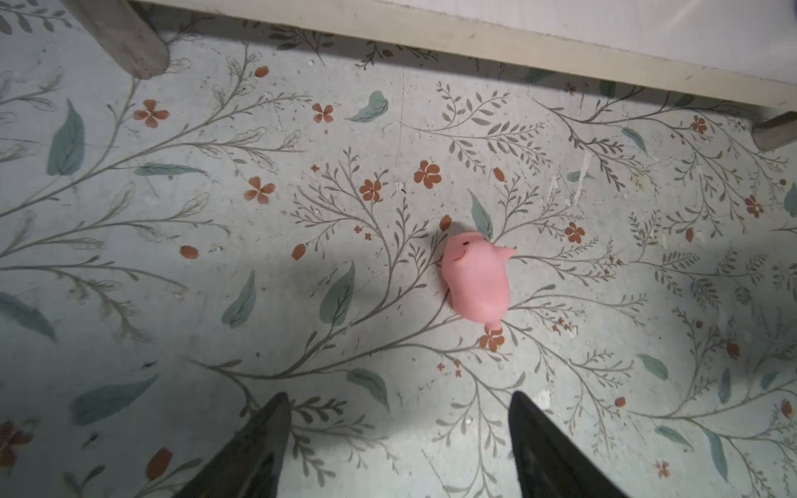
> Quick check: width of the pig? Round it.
3 cm.
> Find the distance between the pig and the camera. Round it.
14 cm.
